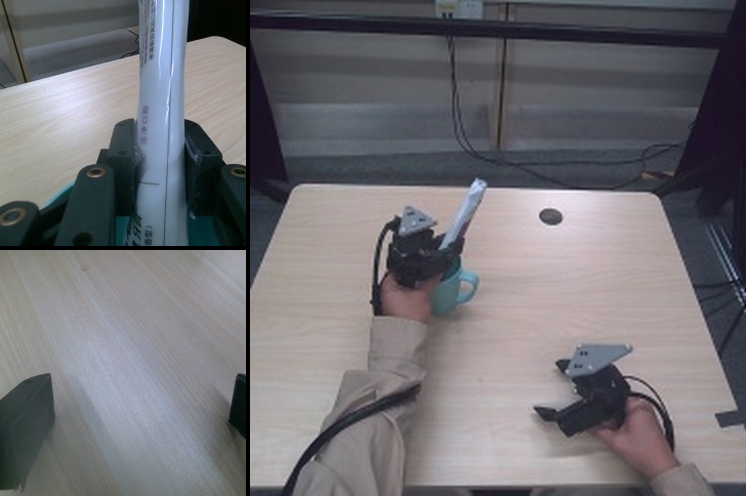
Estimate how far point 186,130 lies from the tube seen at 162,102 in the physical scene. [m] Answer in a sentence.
The estimated distance from point 186,130 to the tube seen at 162,102 is 0.019 m.
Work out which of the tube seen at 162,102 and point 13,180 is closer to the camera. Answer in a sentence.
Of the tube seen at 162,102 and point 13,180, nearest the camera position is the tube seen at 162,102.
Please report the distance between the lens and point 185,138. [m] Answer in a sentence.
The camera's distance to point 185,138 comes out to 0.089 m.
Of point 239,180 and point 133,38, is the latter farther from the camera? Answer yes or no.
yes
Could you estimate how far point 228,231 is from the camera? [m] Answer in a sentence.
The distance from the camera to point 228,231 is 0.067 m.
